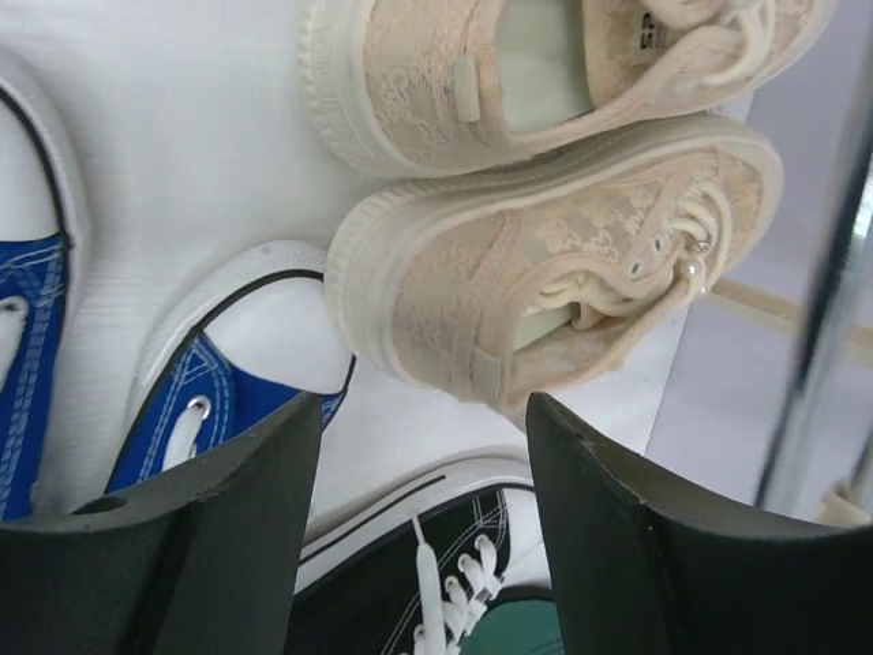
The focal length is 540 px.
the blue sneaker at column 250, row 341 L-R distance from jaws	left: 7.0 centimetres
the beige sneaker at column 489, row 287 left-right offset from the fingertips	right: 2.1 centimetres
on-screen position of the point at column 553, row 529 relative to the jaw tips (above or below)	below
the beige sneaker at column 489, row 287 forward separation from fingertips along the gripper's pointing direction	4.5 centimetres
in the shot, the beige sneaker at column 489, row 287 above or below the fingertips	above
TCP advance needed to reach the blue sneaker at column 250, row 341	5.4 centimetres
